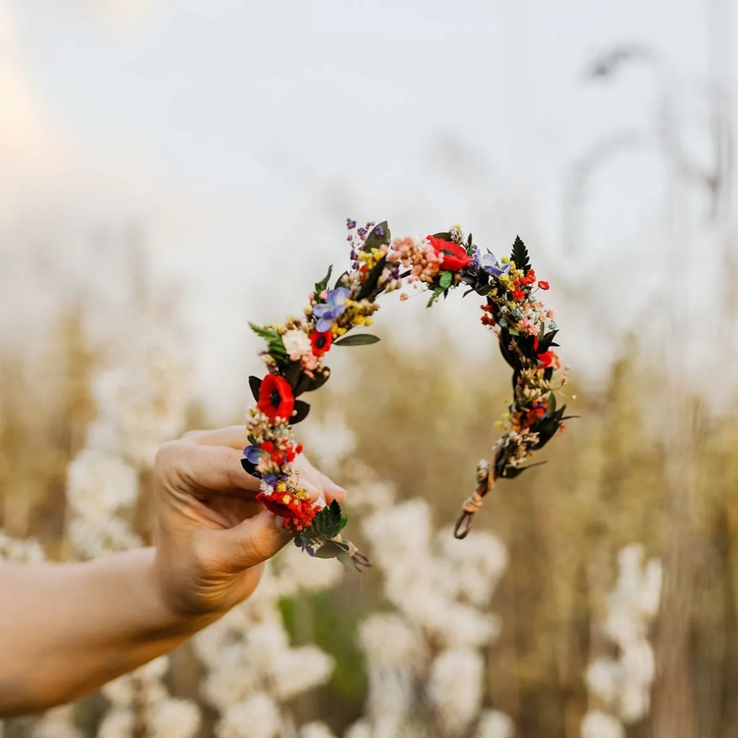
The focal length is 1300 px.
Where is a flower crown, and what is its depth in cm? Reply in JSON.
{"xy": [357, 311], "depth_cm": 69.1}
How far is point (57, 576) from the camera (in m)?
0.89
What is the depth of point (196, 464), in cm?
77.7
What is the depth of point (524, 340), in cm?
76.8
